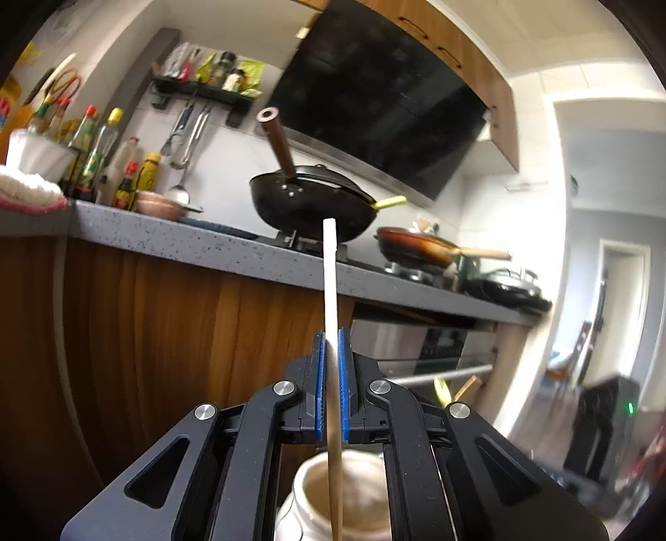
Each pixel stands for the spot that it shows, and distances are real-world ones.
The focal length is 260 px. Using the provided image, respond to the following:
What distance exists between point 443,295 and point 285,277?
1.090 feet

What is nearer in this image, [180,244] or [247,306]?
[180,244]

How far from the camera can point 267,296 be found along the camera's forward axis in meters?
0.352

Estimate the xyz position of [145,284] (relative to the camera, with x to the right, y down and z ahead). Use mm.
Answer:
(-244, 13, 268)

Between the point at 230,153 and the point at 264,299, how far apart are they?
692 mm

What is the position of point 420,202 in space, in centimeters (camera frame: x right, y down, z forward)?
(42.7, -35.6, 116.9)

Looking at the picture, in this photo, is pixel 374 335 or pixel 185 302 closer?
pixel 185 302

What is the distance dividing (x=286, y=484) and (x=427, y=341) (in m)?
0.454

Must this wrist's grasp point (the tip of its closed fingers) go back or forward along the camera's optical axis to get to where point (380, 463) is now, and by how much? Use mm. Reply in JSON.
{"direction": "forward", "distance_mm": 22}

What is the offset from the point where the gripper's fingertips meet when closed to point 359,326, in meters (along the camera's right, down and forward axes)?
(0.044, 0.055, 0.305)

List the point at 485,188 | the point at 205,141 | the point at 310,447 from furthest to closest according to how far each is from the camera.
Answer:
1. the point at 485,188
2. the point at 205,141
3. the point at 310,447

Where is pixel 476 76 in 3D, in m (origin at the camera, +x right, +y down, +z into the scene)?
(0.698, -0.967, 0.814)

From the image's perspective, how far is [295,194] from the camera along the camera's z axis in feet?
1.733

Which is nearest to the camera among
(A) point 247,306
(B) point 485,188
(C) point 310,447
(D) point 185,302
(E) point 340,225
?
(D) point 185,302

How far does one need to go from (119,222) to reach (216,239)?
0.131 m

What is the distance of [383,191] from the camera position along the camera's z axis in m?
1.116

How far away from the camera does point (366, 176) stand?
1.019m

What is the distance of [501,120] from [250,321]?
4.725 ft

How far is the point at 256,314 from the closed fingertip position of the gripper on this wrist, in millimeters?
243

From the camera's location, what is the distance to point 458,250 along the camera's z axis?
31.14 inches

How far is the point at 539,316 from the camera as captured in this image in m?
0.887

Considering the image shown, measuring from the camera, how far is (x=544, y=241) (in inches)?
35.74

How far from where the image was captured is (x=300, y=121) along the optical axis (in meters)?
0.796

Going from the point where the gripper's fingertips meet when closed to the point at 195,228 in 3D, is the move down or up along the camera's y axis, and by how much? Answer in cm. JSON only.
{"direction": "up", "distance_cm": 9.0}

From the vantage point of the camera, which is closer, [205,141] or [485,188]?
[205,141]

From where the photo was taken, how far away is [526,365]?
2.912ft

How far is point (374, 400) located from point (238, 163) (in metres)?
0.921
